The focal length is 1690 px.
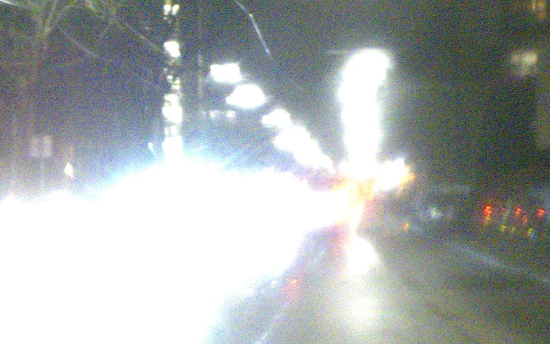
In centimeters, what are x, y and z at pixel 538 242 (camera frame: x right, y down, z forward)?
(748, 199, 4839)

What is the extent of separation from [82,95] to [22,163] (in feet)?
59.3

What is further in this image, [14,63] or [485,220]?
[485,220]

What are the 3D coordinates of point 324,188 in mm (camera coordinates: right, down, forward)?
(1630, 541, 56275)

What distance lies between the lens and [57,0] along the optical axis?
54.8 meters

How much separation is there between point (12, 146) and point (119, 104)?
718 inches

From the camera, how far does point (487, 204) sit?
5925cm

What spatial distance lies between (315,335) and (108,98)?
55.4 meters

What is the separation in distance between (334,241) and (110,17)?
10660mm

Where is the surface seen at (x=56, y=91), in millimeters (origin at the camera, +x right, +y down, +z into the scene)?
(-7183, -2620, 55259)

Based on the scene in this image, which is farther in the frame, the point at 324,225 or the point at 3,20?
the point at 324,225

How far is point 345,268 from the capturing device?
5621cm

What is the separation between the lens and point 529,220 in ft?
171

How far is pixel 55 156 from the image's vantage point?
57856 mm

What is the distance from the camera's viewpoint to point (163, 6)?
2076 inches

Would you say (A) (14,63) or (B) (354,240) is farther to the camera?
(B) (354,240)

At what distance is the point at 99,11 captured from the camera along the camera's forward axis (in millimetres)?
52908

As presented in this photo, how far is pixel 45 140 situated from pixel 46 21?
13.1ft

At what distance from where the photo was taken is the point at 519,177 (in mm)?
59443

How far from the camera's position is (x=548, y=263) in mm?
38922

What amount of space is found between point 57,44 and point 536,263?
21247 mm
